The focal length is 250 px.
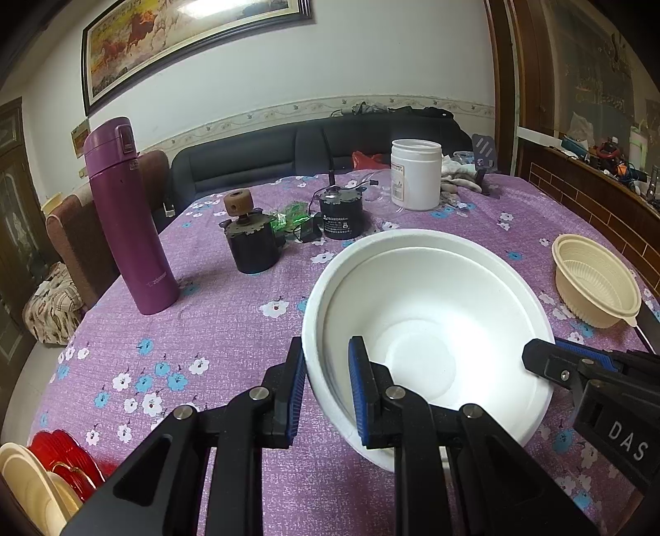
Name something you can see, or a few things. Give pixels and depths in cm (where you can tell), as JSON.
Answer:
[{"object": "purple flask", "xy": [128, 223], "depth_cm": 20.3}, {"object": "cream ribbed plastic bowl", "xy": [594, 285]}, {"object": "purple flowered tablecloth", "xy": [198, 330], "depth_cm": 22.9}, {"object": "white jar", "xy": [415, 173], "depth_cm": 35.1}, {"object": "cream plate", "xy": [29, 487]}, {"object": "white foam bowl", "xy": [429, 313], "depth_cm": 17.1}]

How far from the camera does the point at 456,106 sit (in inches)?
49.20

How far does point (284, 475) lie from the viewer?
0.123 metres

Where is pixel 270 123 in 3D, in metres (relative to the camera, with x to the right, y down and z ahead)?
(-0.368, -0.972, 1.358)

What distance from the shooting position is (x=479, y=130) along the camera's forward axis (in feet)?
4.331

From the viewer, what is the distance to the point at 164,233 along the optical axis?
43.5 cm

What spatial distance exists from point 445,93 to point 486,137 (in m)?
1.314

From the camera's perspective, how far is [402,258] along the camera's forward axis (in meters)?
0.168

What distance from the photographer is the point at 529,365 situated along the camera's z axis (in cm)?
10.5

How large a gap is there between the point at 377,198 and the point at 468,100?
5.171 ft

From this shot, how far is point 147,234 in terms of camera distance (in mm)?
225

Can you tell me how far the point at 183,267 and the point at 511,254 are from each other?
46.0 centimetres

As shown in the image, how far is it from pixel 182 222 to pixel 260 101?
128.6cm

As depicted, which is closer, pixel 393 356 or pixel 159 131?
pixel 393 356

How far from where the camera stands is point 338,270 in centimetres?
14.4

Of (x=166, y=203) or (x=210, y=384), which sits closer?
(x=210, y=384)

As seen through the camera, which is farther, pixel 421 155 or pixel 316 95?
pixel 316 95

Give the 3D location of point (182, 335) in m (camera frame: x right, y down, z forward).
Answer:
(-0.152, 0.059, 0.226)
